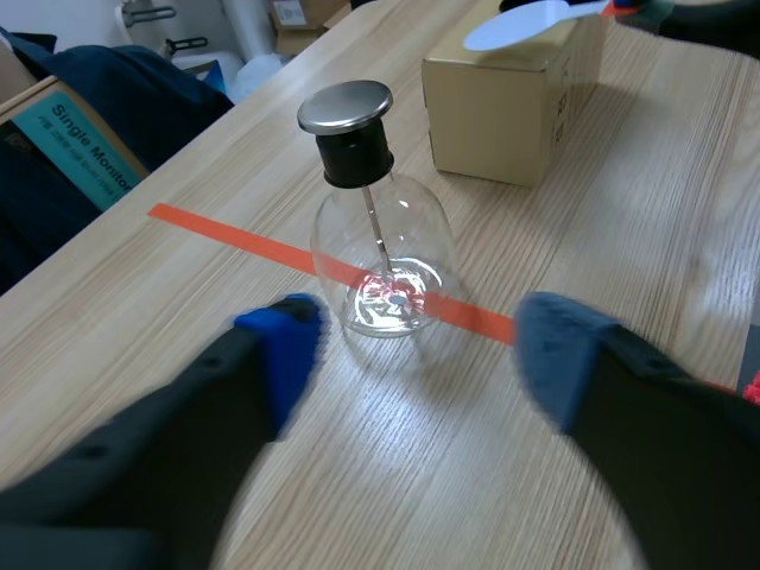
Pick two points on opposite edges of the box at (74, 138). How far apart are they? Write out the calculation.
Real size ≈ 8.1 cm
Edges: (51, 167), (95, 113)
Size in the image = sqrt((95 - 51)^2 + (167 - 113)^2) = 70 px
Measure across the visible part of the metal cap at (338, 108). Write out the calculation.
Real size ≈ 4.8 cm
Edges: (297, 117), (392, 98)
Size in the image = sqrt((392 - 297)^2 + (117 - 98)^2) = 97 px
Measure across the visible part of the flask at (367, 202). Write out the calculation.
Real size ≈ 16.0 cm
Edges: (329, 87), (410, 331)
Size in the image = sqrt((410 - 329)^2 + (331 - 87)^2) = 257 px
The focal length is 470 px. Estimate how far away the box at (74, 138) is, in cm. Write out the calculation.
Distance = focal length * real size / size in the image = 470 * 8.1 / 70 = 54.4 cm
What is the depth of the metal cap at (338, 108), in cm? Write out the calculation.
Distance = focal length * real size / size in the image = 470 * 4.8 / 97 = 23.3 cm
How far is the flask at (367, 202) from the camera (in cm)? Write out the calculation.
Distance = focal length * real size / size in the image = 470 * 16.0 / 257 = 29.3 cm
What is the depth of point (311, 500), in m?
0.267
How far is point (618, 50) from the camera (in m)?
0.491
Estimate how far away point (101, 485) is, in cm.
6.5
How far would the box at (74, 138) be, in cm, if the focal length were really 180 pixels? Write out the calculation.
Distance = focal length * real size / size in the image = 180 * 8.1 / 70 = 20.8 cm
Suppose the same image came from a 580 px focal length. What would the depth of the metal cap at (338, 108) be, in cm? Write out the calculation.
Distance = focal length * real size / size in the image = 580 * 4.8 / 97 = 28.7 cm
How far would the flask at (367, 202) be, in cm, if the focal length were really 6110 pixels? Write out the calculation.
Distance = focal length * real size / size in the image = 6110 * 16.0 / 257 = 380.4 cm
